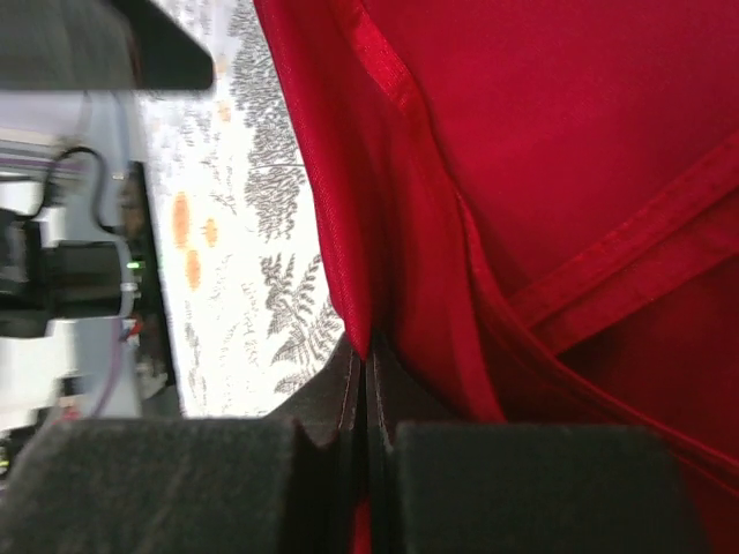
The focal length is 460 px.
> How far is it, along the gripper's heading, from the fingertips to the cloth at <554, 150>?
0.8 cm
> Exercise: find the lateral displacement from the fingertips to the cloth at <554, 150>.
4.4 cm to the right
